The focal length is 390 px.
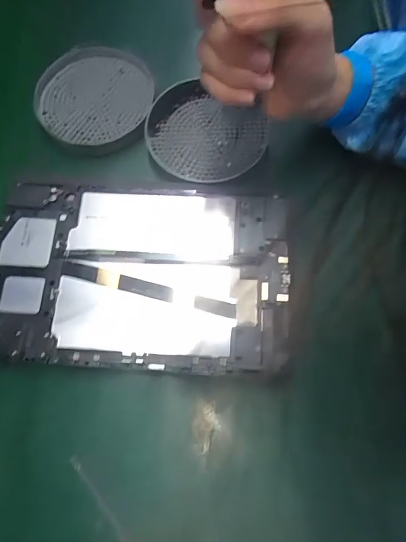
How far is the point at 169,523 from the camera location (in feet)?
0.966

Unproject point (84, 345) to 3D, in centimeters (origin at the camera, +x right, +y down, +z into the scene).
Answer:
(-9.0, 5.7, 29.8)

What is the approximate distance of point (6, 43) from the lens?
51.8cm

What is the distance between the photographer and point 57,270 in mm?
314

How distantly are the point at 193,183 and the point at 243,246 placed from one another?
0.073m

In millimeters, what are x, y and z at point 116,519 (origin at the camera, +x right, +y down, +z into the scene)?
(-63, 180, 284)

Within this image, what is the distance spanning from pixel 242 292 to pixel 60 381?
0.547ft

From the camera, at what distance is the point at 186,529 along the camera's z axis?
296 millimetres

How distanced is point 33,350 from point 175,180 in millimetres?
179

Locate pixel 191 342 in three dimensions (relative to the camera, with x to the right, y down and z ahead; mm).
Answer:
(-8, 54, 294)

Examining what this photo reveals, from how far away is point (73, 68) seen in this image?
38.8cm

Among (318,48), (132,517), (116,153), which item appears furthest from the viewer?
(116,153)

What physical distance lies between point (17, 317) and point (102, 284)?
6.9cm

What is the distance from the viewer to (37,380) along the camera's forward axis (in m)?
0.327

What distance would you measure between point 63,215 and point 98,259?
52 mm

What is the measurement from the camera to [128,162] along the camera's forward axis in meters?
0.364

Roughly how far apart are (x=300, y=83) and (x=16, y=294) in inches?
10.39

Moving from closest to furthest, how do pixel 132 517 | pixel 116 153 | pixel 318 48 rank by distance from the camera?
1. pixel 318 48
2. pixel 132 517
3. pixel 116 153

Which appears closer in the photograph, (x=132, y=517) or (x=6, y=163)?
(x=132, y=517)

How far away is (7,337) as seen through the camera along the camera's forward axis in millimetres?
299

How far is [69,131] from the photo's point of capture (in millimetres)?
372

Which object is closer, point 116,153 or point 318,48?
point 318,48

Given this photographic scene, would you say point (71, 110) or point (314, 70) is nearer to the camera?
point (314, 70)
